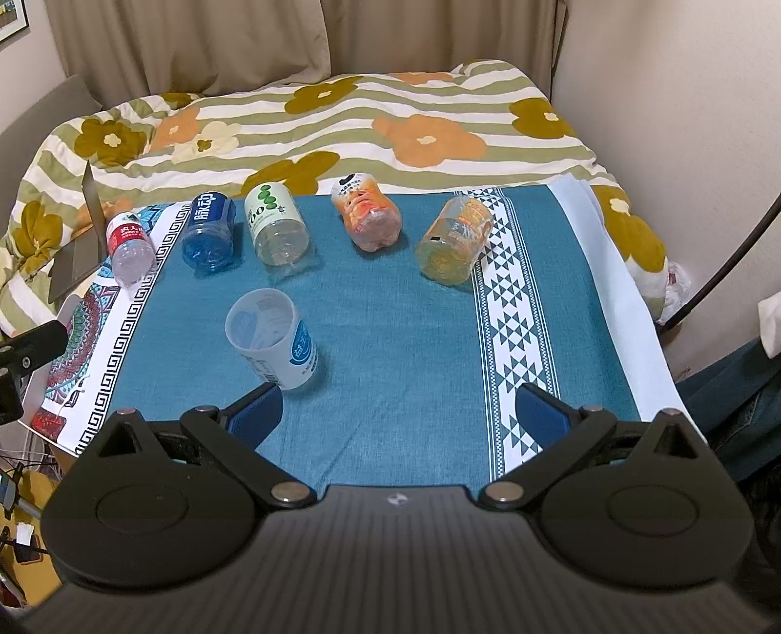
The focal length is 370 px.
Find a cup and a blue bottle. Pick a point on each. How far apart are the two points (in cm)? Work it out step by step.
Cup: pixel (267, 331), depth ≈ 28.9 cm
Blue bottle: pixel (207, 234), depth ≈ 35.6 cm
Gap across the image ≈ 13.9 cm
Depth gap = 35.6 - 28.9 = 6.7 cm
Distance = √(gap across the image² + depth gap²) = √(13.9² + 6.7²) = 15.4 cm
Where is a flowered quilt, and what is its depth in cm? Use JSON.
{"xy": [478, 124], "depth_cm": 90.6}
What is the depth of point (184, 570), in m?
0.033
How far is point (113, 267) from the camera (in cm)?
35.1
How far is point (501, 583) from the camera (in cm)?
3.6
